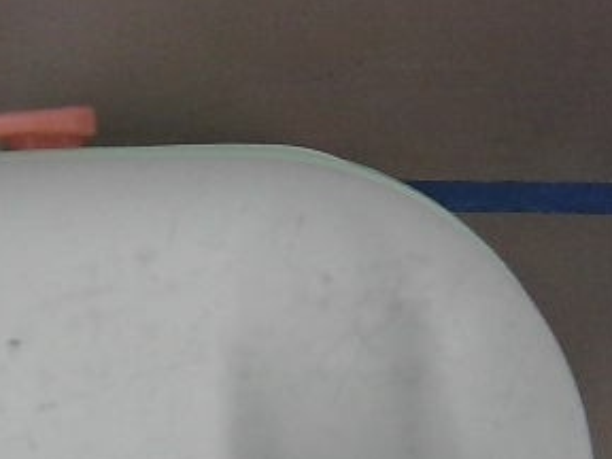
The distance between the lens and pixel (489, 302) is 153 millimeters.
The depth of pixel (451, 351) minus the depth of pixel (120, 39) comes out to -171 millimeters.
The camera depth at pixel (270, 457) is 144 millimeters.
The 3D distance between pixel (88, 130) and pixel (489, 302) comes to 83 millimeters.
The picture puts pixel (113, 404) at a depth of 143 millimeters.
